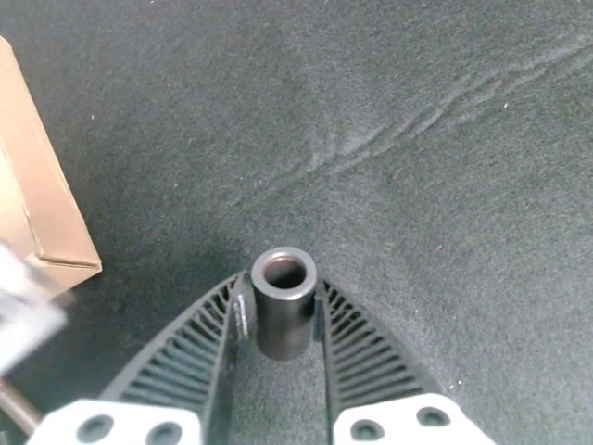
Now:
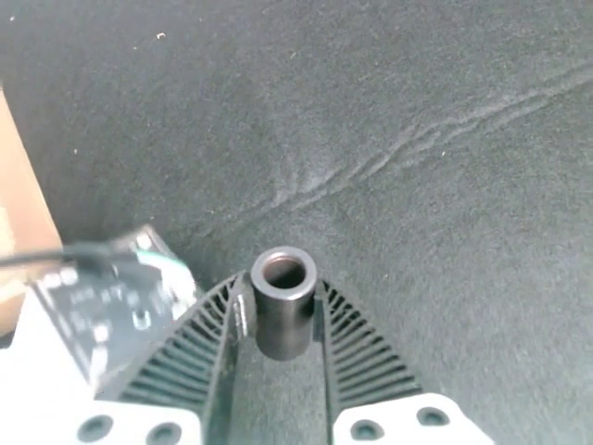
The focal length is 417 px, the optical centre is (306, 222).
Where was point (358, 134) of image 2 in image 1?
[404, 87]
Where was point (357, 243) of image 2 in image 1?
[405, 210]
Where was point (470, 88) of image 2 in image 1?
[535, 29]
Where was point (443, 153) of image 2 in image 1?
[505, 105]
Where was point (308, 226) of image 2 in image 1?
[348, 192]
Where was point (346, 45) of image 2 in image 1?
out of view
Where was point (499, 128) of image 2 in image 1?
[573, 73]
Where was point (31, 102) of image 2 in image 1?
[44, 66]
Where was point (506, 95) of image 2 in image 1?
[580, 35]
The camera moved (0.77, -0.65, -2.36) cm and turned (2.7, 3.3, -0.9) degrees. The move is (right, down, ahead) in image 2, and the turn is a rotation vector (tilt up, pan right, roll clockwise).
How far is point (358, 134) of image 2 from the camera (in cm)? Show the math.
Match in image 1: (404, 87)
Lens distortion: small
With the camera's turn undone = (404, 87) rotated by (-2.7, -3.3, 0.9) degrees = (380, 111)
Disparity in y = 111 - 134 = -23 px
Pixels from centre = 111 - 222 = -111 px
Depth = (focal length × move down - pixels from centre × move ahead) / disparity = (417 × (-0.65) - (-111) × (-2.36)) / (-23) = (-271.05 - 261.96) / (-23) = -533.01 / (-23) = 23.2 cm
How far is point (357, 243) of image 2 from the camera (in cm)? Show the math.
Match in image 1: (405, 210)
Lens distortion: small
With the camera's turn undone = (405, 210) rotated by (-2.7, -3.3, 0.9) degrees = (380, 231)
Disparity in x = 380 - 357 = 23 px
Pixels from centre = 380 - 306 = 74 px
Depth = (focal length × move right - pixels from centre × move ahead) / disparity = (417 × 0.77 - 74 × (-2.36)) / 23 = (321.09 - (-174.64)) / 23 = 495.73 / 23 = 21.6 cm
